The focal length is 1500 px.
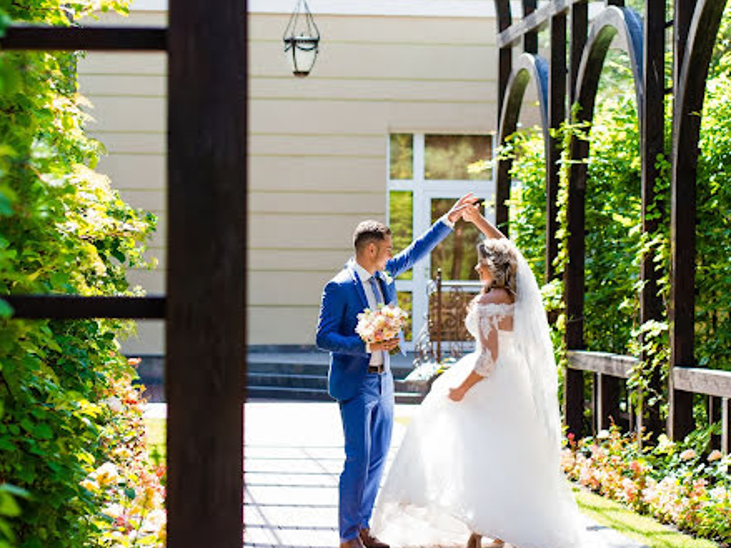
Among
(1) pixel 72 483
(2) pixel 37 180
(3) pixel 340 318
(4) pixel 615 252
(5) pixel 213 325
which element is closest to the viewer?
(5) pixel 213 325

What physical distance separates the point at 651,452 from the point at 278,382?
34.1ft

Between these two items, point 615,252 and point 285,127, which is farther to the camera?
point 285,127

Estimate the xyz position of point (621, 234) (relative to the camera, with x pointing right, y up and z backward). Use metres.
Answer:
(2.08, 0.32, -12.12)

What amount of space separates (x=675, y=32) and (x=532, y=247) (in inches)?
152

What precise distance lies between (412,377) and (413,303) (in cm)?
587

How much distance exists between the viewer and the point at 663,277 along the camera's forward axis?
9.75 metres

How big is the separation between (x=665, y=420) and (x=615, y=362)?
0.72 meters

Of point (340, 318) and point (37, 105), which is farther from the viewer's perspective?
point (340, 318)

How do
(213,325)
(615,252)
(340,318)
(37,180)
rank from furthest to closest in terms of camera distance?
(615,252) > (340,318) > (37,180) > (213,325)

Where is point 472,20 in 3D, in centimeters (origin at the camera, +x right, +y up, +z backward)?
(160, 379, -2243)

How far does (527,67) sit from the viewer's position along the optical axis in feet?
41.8

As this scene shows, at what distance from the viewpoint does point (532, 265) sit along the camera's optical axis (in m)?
13.0

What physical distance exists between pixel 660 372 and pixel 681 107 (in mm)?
1899

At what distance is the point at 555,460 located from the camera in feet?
26.9

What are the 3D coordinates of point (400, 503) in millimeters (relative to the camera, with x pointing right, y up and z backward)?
(193, -1270, -8301)

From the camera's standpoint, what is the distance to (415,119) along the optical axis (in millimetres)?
22472

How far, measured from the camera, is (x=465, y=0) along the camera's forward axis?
73.4 feet

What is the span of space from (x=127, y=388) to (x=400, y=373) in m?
10.1

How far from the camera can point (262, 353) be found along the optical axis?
22.0 meters

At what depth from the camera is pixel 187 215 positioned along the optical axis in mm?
2551

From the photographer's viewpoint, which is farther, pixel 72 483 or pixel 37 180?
pixel 72 483

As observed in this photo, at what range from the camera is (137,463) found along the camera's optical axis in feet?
29.8
